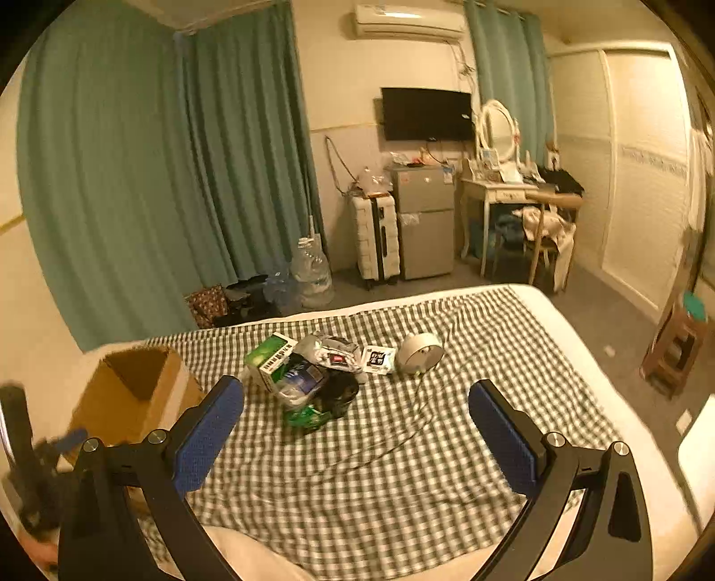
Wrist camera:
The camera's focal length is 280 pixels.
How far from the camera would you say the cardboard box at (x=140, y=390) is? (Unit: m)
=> roughly 0.449 metres
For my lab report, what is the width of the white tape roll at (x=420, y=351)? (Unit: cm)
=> roughly 8.6 centimetres
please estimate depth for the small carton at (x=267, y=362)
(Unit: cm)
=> roughly 45.7 centimetres
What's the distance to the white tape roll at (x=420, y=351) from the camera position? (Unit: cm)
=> roughly 46.4 centimetres
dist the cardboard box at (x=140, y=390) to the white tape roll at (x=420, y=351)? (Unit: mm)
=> roughly 611 millimetres
